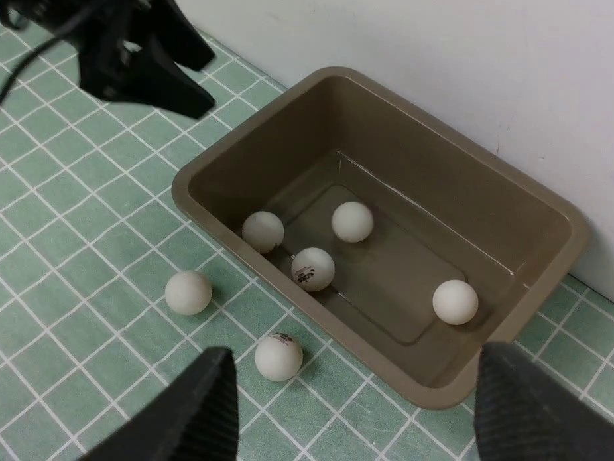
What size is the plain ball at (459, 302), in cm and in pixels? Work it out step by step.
Physical size ≈ 3.9 cm
Endpoints: (433, 302), (478, 302)
Size in pixels = 478 − 433 = 45 px
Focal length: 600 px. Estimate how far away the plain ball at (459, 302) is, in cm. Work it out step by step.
Depth = focal length × physical size / size in pixels = 600 × 3.9 / 45 = 52.0 cm
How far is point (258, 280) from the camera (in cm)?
56.8
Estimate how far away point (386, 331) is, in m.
0.542
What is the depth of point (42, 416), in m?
0.490
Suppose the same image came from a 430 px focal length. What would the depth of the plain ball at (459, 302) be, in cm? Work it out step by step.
Depth = focal length × physical size / size in pixels = 430 × 3.9 / 45 = 37.3 cm
